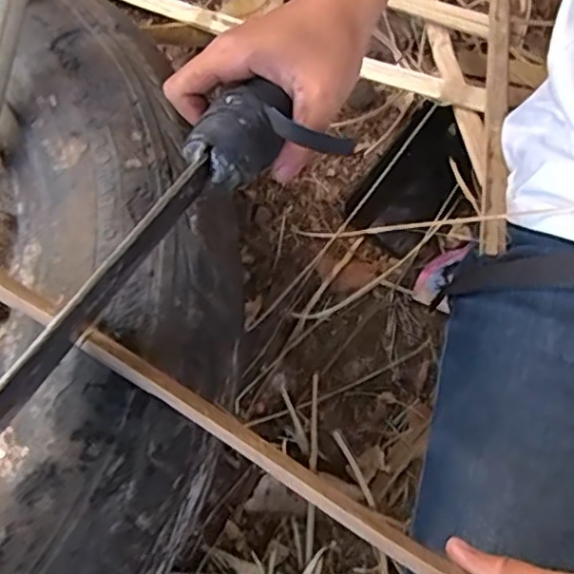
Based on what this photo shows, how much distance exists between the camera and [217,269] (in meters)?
0.38

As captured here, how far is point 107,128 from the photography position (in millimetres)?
372

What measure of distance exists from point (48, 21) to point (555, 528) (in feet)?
1.35

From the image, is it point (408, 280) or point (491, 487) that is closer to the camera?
point (491, 487)

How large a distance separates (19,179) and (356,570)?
0.36 metres

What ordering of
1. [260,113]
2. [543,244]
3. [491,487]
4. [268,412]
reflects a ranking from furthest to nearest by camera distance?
1. [268,412]
2. [543,244]
3. [491,487]
4. [260,113]

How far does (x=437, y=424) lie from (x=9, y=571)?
0.25 meters

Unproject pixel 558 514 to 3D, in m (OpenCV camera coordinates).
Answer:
(0.139, 0.115, 0.351)

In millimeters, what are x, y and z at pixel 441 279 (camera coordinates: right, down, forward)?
(129, -8, 554)

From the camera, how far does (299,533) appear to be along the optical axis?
0.51 meters

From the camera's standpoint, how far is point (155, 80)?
1.298 feet

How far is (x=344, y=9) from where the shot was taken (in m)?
0.36

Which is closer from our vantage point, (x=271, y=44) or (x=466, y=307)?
(x=271, y=44)

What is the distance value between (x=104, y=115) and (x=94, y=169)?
0.116 feet

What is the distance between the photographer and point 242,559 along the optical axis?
0.49m

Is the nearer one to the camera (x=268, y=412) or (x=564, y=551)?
(x=564, y=551)

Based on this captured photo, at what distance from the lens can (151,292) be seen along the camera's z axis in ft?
1.13

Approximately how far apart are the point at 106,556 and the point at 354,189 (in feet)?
1.21

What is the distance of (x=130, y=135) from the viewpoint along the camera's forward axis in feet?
1.22

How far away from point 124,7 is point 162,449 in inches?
20.00

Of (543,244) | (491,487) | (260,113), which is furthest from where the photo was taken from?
(543,244)

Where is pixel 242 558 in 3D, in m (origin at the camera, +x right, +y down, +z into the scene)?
(-0.032, 0.192, 0.495)

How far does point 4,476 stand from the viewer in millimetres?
320
